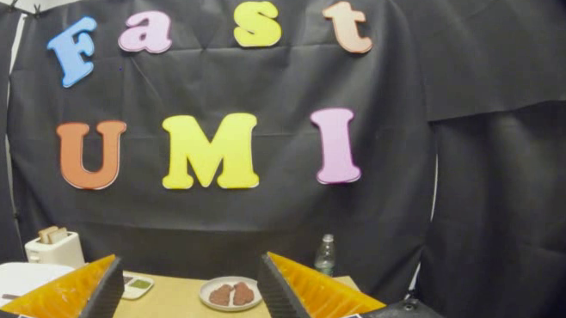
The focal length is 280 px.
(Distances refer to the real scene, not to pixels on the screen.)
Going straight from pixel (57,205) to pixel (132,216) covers 34 centimetres.
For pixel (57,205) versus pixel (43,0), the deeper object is pixel (43,0).
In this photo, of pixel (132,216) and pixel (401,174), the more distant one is pixel (401,174).
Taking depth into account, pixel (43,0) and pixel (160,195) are 165 centimetres apart.
